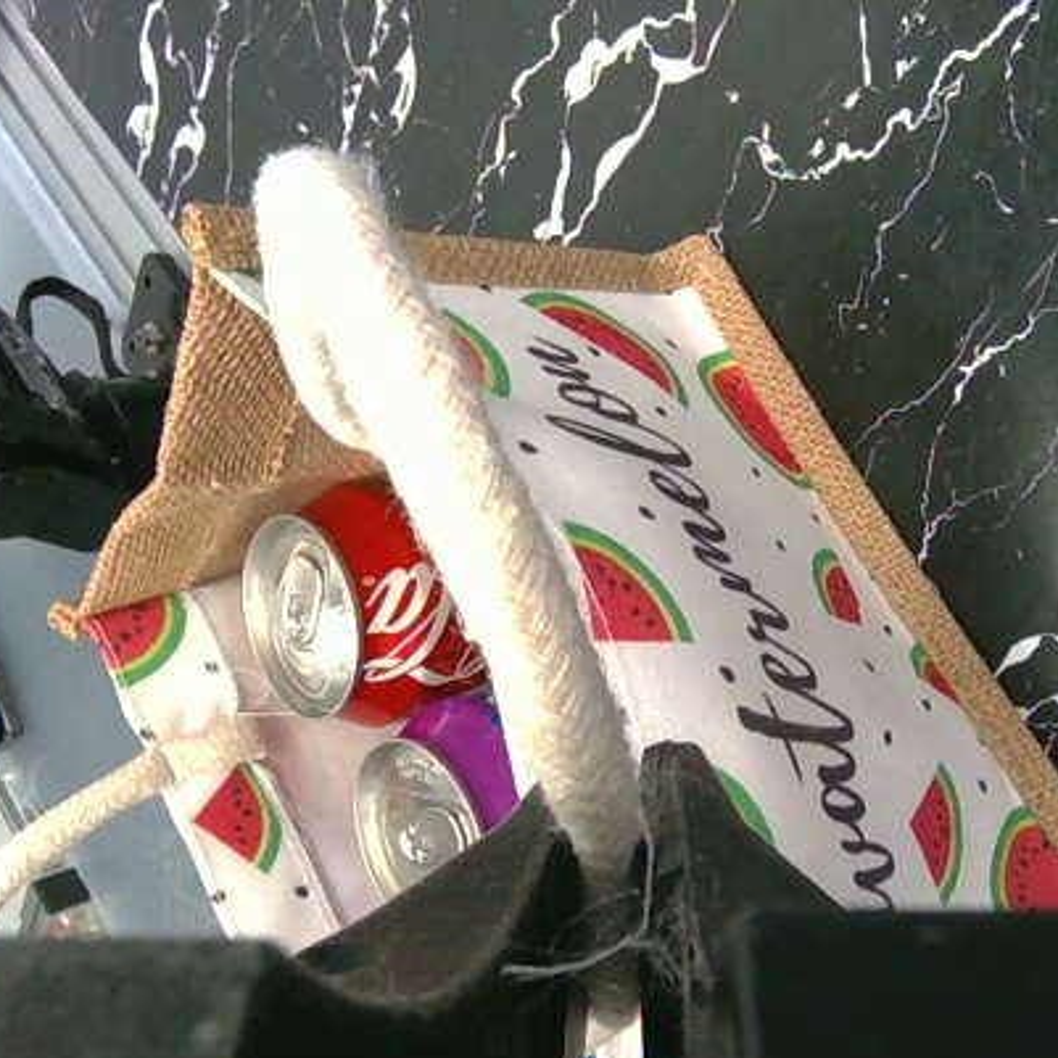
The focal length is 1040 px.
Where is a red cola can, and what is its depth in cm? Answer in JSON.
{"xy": [354, 626], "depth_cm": 25.3}
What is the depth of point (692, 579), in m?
0.212
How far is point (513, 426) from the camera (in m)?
0.207
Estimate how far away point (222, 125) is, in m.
0.440
